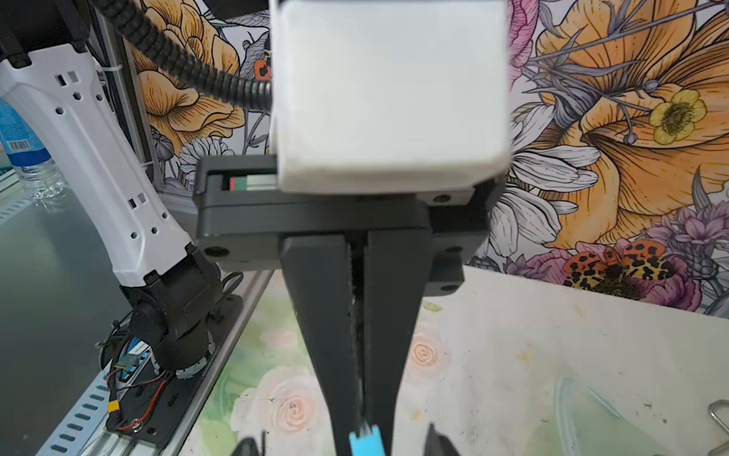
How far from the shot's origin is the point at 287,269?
0.122 metres

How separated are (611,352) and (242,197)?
0.577 metres

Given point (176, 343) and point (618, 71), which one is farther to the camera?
point (618, 71)

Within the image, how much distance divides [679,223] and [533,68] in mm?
300

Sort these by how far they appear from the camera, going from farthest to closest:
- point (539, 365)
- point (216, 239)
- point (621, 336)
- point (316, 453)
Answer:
point (621, 336)
point (539, 365)
point (316, 453)
point (216, 239)

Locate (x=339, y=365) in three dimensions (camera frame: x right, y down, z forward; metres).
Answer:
(-0.008, 0.039, 0.122)

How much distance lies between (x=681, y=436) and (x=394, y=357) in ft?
1.688

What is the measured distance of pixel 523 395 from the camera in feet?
1.588

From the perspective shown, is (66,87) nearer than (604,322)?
Yes

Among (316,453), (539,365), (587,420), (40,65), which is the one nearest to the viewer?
(40,65)

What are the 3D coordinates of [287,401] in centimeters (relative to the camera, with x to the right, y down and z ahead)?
(-8.9, 18.5, 44.8)

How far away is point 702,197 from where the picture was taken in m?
0.555

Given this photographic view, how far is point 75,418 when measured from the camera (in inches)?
16.14

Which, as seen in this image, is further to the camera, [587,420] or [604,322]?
[604,322]

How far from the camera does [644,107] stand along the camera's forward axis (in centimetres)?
51.0

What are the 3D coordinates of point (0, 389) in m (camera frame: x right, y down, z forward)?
(-0.412, 0.169, 0.424)

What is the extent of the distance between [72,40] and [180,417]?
0.349 metres

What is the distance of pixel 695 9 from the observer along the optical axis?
44.9 cm

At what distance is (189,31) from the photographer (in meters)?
0.574

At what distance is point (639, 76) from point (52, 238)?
856 mm

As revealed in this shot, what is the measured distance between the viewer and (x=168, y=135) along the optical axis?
0.660 metres

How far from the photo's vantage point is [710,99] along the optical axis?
0.492 metres

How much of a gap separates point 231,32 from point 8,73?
336 millimetres
